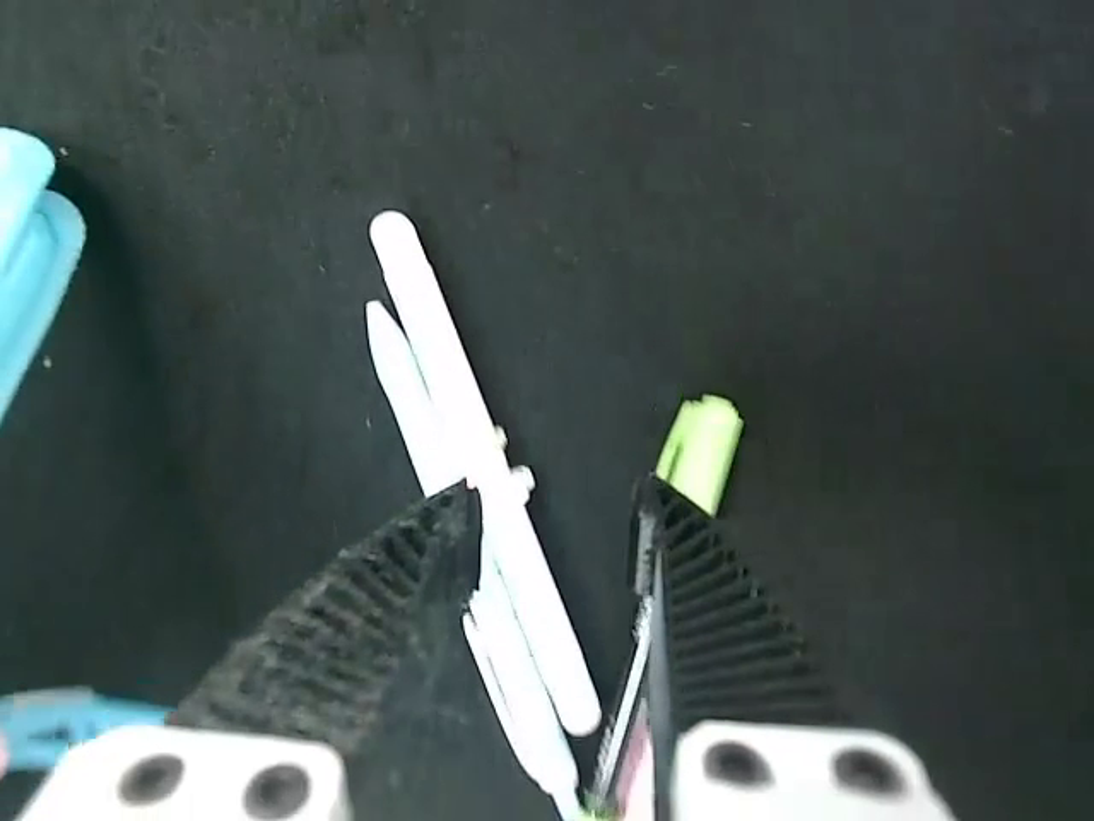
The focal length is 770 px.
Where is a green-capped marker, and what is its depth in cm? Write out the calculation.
Pixel: (699, 448)
Endpoints: (665, 440), (732, 460)
Apparent span = √((732 − 665)² + (460 − 440)²) = 70 px
Physical span ≈ 1.8 cm
Distance = focal length × physical span / apparent span = 770 × 1.8 / 70 = 19.8 cm
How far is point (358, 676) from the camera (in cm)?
9.0
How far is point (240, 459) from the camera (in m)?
0.21
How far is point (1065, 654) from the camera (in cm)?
20.7
